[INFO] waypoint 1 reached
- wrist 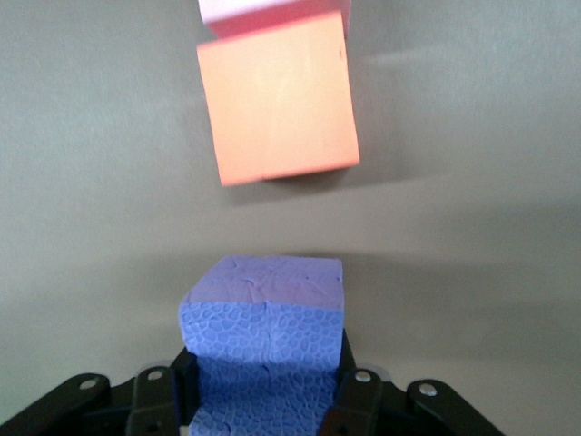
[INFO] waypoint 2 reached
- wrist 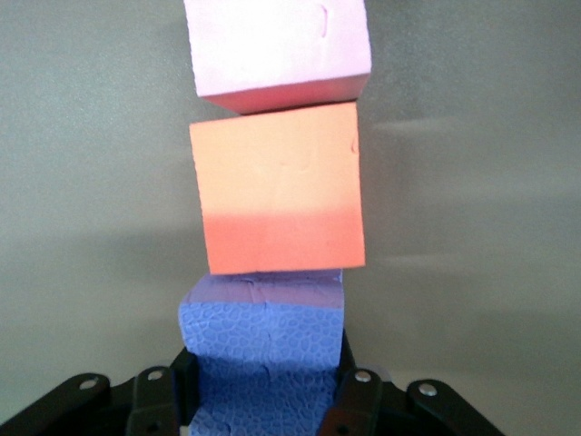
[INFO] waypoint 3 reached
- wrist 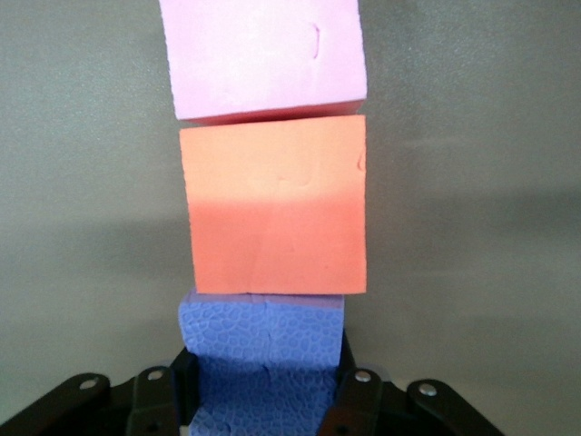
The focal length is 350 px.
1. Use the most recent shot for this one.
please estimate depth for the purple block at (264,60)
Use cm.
11 cm
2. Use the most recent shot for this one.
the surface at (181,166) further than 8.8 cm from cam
Yes
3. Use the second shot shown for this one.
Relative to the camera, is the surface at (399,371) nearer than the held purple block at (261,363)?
No
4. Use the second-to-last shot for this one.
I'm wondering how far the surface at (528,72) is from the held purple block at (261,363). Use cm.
18 cm
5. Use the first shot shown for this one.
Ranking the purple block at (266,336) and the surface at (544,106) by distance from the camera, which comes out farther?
The surface at (544,106)
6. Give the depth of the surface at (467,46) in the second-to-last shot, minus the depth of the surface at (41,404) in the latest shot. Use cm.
7 cm
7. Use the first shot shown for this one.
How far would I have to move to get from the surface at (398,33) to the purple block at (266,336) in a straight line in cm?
17 cm
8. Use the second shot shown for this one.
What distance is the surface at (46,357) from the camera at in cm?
23 cm
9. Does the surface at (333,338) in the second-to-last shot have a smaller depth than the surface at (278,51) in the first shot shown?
Yes
